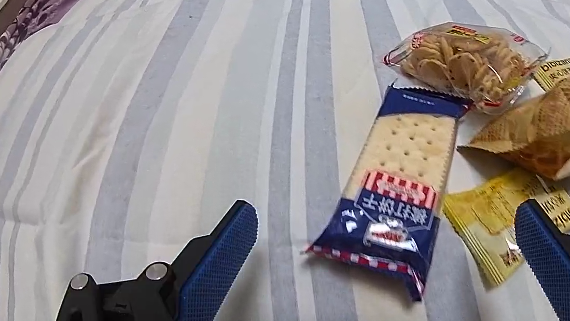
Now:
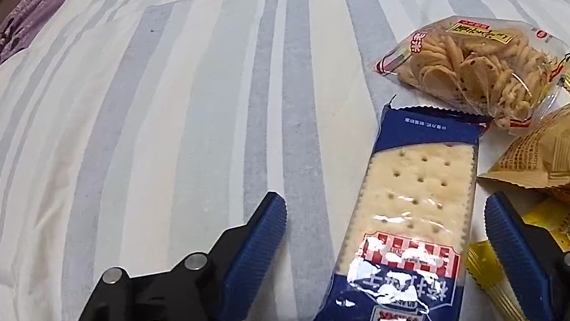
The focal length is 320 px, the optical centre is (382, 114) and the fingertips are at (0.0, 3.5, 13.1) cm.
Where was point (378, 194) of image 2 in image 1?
[378, 145]
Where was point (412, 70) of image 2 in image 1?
[412, 63]
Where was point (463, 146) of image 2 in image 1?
[446, 118]
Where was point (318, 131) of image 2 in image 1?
[333, 103]
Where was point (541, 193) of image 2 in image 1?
[509, 160]
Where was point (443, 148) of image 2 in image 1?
[431, 118]
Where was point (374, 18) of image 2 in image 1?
[384, 21]
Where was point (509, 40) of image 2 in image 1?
[489, 41]
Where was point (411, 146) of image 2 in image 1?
[406, 114]
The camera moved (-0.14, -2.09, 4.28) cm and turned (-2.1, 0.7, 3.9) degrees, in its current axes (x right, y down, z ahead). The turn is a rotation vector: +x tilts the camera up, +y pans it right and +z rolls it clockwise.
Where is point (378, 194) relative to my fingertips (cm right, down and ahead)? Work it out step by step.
In image 1: (378, 145)
Lens distortion: small
Without the rotation = (378, 145) rotated by (2.1, -0.7, -3.9) degrees = (376, 134)
Disparity in y = 134 − 194 = -60 px
Pixels from centre = 134 − 114 = 20 px
Depth = (focal length × move down − pixels from centre × move ahead) ÷ disparity = (320 × (-2.09) − 20 × 4.28) ÷ (-60) = (-668.8 − 85.6) ÷ (-60) = -754.4 ÷ (-60) = 12.6 cm
Right of the camera = (x − centre x) × depth ÷ focal length = (378 − 382) × 12.6 ÷ 320 = -0.2 cm
Down from the camera = (y − centre y) × depth ÷ focal length = (194 − 114) × 12.6 ÷ 320 = 3.1 cm
Offset = (right, down, depth) − fingertips = (-0.2, 3.1, 12.6) − (0.0, 3.5, 13.1) = (-0.2, -0.4, -0.5) cm
Would closing now pinch that exact spot? yes
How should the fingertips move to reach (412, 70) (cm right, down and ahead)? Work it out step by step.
In image 1: (412, 63)
Lens distortion: small
Without the rotation = (412, 63) rotated by (2.1, -0.7, -3.9) degrees = (404, 49)
Disparity in y = 49 − 70 = -21 px
Pixels from centre = 49 − 114 = -65 px
Depth = (focal length × move down − pixels from centre × move ahead) ÷ disparity = (320 × (-2.09) − (-65) × 4.28) ÷ (-21) = (-668.8 − (-278.2)) ÷ (-21) = -390.6 ÷ (-21) = 18.6 cm
Right of the camera = (x − centre x) × depth ÷ focal length = (412 − 382) × 18.6 ÷ 320 = 1.7 cm
Down from the camera = (y − centre y) × depth ÷ focal length = (70 − 114) × 18.6 ÷ 320 = -2.6 cm
Offset = (right, down, depth) − fingertips = (1.7, -2.6, 18.6) − (0.0, 3.5, 13.1) = (1.7, -6.1, 5.5) cm
Would closing now pinch that exact spot? no
